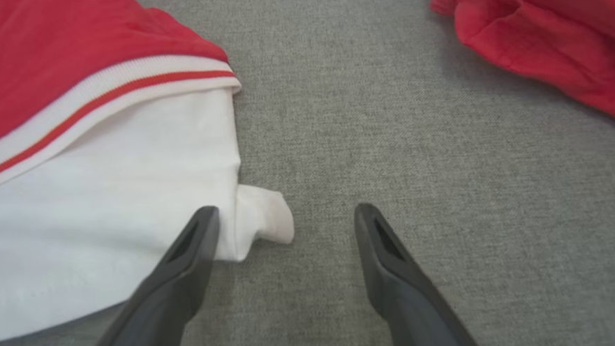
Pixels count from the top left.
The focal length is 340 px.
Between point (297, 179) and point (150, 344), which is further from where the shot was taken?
point (297, 179)
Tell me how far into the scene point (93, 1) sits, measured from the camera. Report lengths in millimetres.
148 millimetres
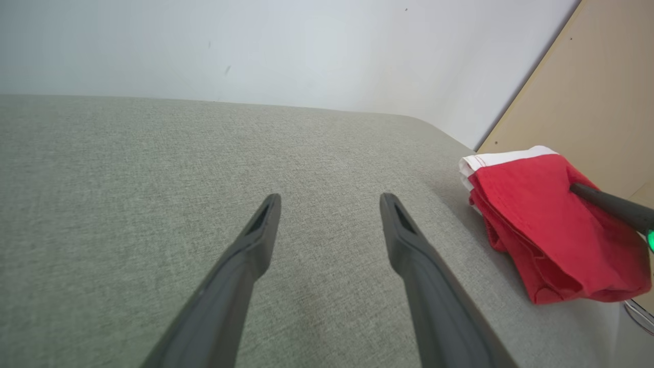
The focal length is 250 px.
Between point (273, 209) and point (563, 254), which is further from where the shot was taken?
point (563, 254)
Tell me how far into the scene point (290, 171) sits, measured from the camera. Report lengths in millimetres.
229 millimetres
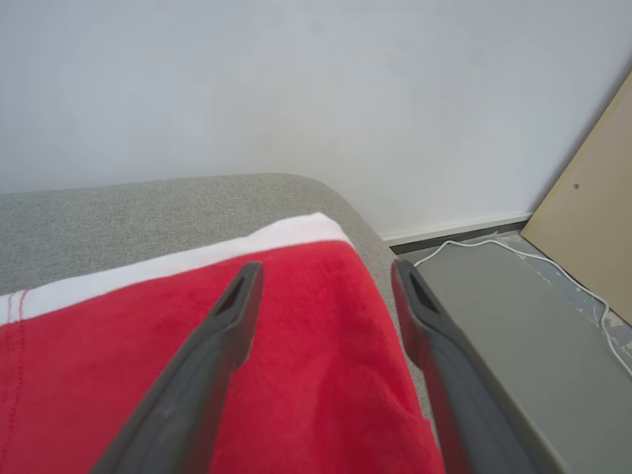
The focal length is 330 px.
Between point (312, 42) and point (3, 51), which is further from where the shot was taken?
point (312, 42)
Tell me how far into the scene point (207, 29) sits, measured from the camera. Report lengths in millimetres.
373 millimetres
